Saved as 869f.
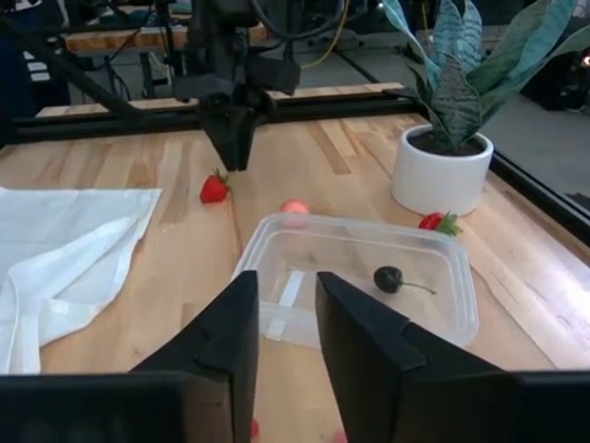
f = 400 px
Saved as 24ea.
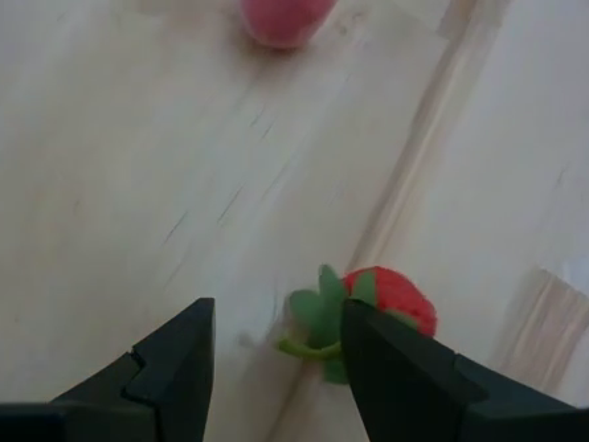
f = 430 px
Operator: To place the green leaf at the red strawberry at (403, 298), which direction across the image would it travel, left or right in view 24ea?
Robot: right
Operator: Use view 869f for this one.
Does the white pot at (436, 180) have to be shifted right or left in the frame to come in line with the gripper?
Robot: left
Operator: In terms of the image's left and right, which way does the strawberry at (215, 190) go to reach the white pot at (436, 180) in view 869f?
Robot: right
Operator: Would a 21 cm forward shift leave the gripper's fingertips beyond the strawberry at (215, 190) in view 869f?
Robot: no
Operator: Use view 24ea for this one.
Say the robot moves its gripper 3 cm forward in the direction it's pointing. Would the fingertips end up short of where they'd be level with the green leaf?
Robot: no
